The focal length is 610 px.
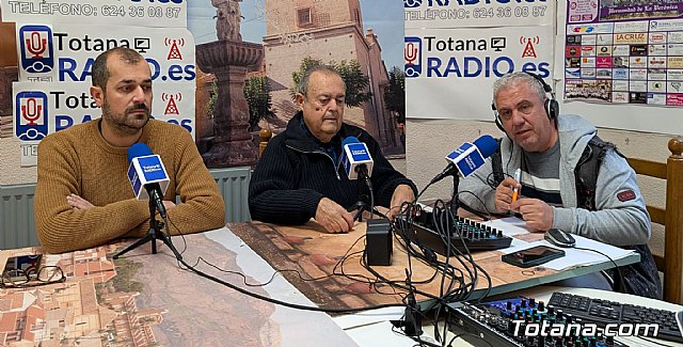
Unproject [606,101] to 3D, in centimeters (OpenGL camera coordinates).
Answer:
(118, 32, -271)

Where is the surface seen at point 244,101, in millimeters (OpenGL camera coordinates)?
(-502, 372, -3166)

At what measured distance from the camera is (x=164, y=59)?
292 cm

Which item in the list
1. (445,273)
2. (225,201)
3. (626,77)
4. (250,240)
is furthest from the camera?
(225,201)

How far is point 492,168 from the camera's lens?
2426 mm

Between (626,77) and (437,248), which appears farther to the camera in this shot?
(626,77)

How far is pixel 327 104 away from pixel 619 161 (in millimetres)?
1114

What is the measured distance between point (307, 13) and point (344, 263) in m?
1.93

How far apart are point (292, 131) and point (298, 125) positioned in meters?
0.05

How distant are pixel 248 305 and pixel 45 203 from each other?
923 millimetres

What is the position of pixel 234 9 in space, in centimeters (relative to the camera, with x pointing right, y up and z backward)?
(-54, 83, -307)

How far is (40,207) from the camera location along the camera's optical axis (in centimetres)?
190

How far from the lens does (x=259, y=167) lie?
2393 mm

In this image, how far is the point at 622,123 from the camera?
8.69 feet

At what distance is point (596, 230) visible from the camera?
1952 mm

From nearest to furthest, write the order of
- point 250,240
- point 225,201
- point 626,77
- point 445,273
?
point 445,273
point 250,240
point 626,77
point 225,201

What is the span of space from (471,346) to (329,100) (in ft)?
4.75

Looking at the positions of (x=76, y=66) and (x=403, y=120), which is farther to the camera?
(x=403, y=120)

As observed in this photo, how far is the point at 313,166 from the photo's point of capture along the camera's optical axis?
8.17 feet

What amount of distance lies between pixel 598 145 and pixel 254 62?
1769mm

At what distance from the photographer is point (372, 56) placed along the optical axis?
3357 mm

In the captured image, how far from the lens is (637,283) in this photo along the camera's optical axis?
198cm
